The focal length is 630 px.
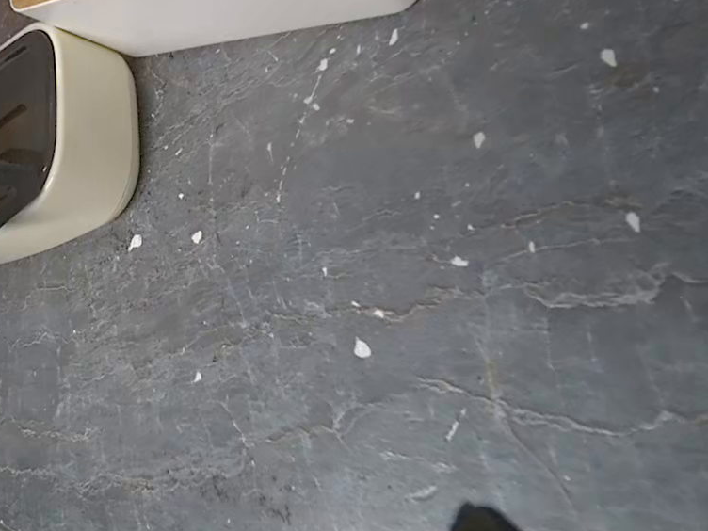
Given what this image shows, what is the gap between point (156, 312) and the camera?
365mm

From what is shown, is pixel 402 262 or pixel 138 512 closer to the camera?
pixel 402 262

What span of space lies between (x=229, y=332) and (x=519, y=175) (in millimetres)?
156

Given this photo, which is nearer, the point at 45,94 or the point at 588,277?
the point at 588,277

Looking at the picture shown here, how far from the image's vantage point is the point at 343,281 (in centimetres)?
31.1

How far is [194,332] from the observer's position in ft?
1.151

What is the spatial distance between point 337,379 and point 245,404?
5.4cm

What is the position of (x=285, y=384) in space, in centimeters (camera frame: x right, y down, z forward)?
(-3.6, 5.3, 32.2)

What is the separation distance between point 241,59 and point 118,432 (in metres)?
0.220

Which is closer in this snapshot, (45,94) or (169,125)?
(45,94)

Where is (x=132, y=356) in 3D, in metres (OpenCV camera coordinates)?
(-0.134, 0.053, 0.373)

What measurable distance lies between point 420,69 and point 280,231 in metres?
0.098

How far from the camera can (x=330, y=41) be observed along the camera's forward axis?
1.047 ft

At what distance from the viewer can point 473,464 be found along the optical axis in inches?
11.07

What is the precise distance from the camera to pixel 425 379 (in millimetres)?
291

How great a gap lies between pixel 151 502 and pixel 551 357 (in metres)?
0.222

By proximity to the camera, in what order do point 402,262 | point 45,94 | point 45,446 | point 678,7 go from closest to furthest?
point 678,7 → point 402,262 → point 45,94 → point 45,446

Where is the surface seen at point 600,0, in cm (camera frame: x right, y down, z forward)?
(8.7, -9.4, 26.8)

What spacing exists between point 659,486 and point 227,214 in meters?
0.204

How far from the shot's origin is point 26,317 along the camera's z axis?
428 mm

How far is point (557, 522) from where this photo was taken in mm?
268

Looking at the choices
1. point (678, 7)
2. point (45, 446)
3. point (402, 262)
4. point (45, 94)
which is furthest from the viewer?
point (45, 446)

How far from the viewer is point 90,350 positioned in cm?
39.1
